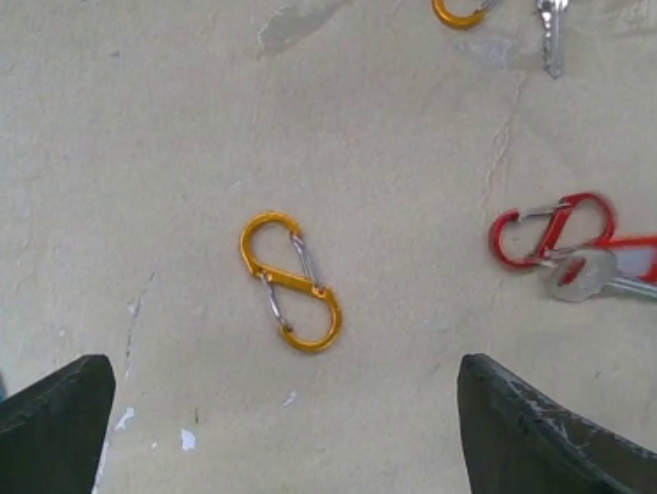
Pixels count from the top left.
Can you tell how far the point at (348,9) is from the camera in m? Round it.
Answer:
0.26 m.
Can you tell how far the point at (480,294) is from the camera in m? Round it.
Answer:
0.25 m.
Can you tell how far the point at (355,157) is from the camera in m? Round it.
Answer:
0.25 m.
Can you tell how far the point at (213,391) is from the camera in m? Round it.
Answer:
0.23 m.
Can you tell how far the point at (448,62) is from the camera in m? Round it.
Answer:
0.26 m.
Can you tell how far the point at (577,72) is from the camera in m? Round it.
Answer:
0.27 m.
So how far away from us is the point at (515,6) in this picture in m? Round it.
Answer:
0.27 m.
